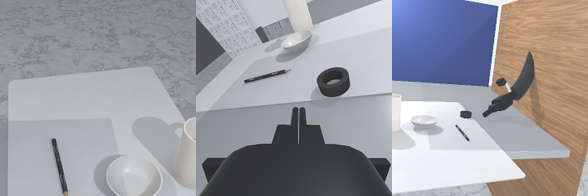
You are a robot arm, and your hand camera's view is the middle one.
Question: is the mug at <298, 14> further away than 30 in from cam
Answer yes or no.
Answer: no

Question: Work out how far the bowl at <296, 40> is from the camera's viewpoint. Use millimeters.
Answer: 378 mm

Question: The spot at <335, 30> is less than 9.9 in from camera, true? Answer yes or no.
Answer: no

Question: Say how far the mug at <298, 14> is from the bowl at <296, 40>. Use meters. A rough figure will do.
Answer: 0.07 m

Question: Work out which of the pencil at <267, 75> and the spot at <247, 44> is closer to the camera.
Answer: the pencil at <267, 75>

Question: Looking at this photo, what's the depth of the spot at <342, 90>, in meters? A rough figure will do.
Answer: 0.17 m

